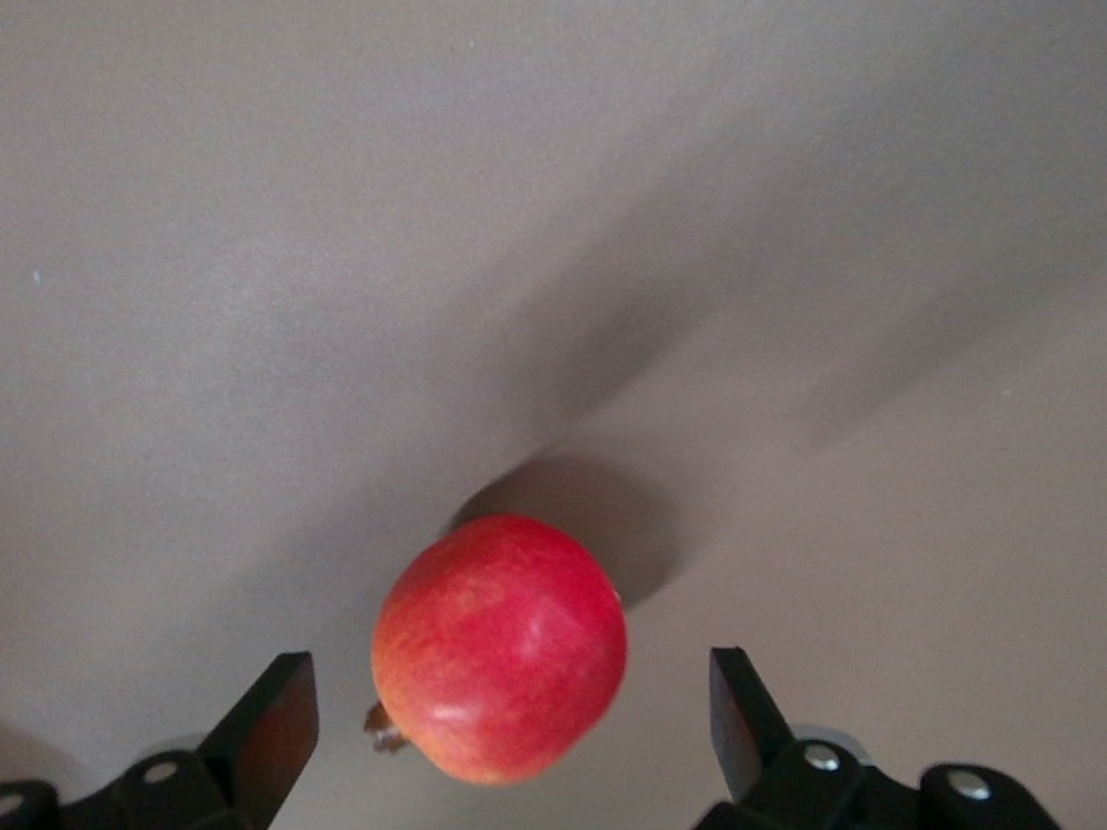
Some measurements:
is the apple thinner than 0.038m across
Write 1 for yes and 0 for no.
0
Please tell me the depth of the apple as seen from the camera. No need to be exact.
Approx. 0.18m.
